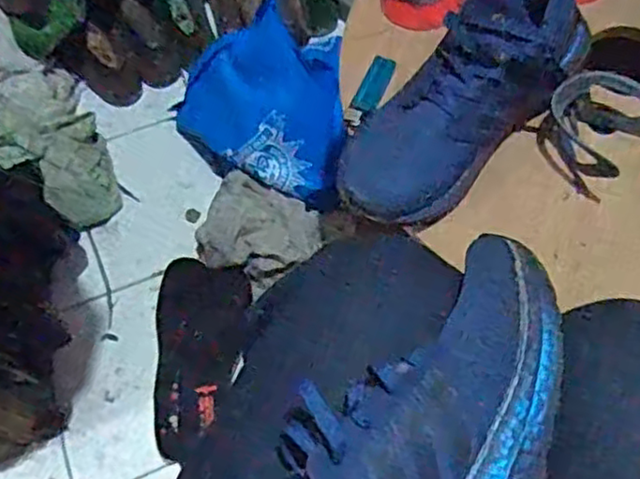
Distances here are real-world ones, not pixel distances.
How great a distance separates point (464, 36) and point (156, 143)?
2.115 ft

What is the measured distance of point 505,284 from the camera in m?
0.35

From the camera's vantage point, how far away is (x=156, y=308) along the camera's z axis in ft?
3.01

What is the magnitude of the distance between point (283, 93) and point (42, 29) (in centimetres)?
37.8

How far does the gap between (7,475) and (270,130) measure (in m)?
0.54

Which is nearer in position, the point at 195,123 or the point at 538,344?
the point at 538,344

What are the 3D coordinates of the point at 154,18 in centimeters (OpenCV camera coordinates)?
(-25.8, -34.5, 107.4)

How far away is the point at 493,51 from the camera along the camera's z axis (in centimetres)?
52.9

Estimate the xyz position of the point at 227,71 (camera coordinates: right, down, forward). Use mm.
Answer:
(-127, -232, 944)

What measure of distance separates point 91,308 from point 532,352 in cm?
74.4

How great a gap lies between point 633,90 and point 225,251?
52.8cm

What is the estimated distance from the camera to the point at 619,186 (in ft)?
1.88

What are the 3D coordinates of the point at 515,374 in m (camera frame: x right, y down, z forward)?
(0.095, 0.066, 0.324)

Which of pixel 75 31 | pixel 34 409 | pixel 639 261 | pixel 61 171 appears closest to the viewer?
pixel 639 261

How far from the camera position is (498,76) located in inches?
20.92

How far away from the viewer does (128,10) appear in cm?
105.4

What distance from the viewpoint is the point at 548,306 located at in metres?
0.34

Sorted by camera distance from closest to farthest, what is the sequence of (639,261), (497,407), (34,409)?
(497,407)
(639,261)
(34,409)

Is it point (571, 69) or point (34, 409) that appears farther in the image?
point (34, 409)

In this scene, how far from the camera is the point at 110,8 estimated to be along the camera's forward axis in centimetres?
104.0

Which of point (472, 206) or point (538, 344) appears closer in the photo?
point (538, 344)

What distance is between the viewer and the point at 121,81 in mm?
1090
